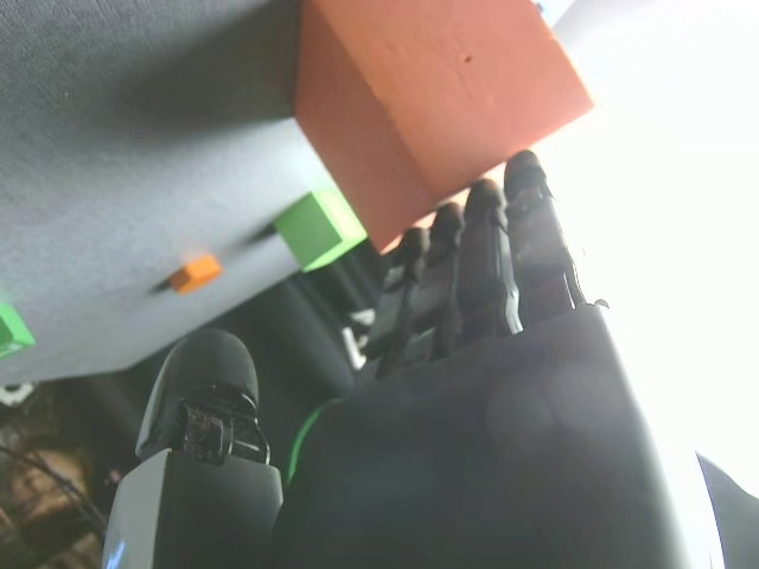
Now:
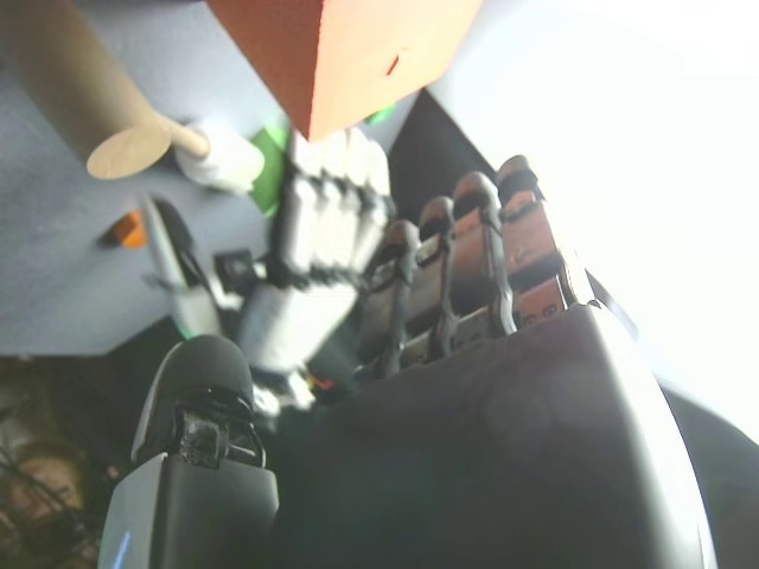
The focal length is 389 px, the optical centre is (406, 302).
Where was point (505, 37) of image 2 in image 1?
hidden
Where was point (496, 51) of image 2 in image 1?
hidden
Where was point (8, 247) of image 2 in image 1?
[80, 302]
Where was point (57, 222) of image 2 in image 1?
[125, 280]
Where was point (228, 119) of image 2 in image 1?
[288, 191]
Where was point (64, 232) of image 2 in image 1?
[128, 286]
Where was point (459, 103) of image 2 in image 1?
hidden
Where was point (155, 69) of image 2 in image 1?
[242, 168]
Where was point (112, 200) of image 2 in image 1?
[175, 259]
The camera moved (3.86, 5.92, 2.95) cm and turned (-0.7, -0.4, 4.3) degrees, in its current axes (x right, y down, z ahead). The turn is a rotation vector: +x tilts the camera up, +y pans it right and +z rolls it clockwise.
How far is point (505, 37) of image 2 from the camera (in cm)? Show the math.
In image 1: hidden, so can't triangulate
Depth by eye ≈ 58.8 cm
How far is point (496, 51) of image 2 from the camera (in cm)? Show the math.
In image 1: hidden, so can't triangulate
Depth by eye ≈ 60.9 cm
